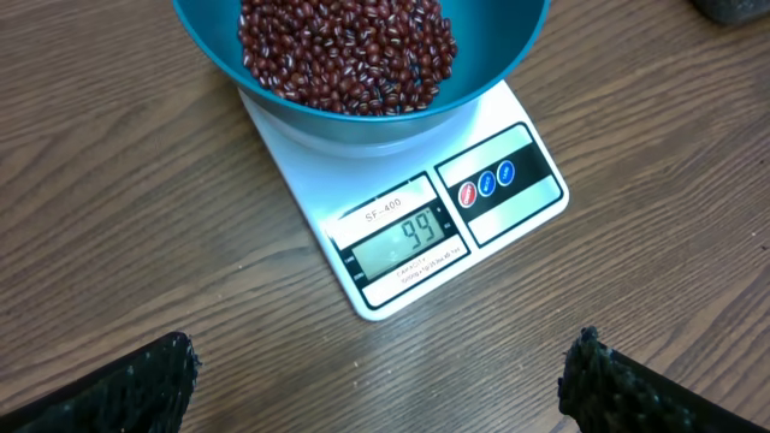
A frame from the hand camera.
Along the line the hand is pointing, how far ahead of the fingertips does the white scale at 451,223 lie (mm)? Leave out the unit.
134
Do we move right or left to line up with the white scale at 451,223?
right
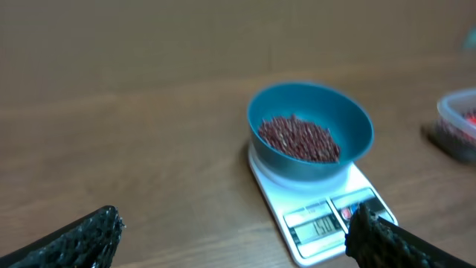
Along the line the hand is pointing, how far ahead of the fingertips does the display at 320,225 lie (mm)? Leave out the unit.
154
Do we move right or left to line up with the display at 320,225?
right
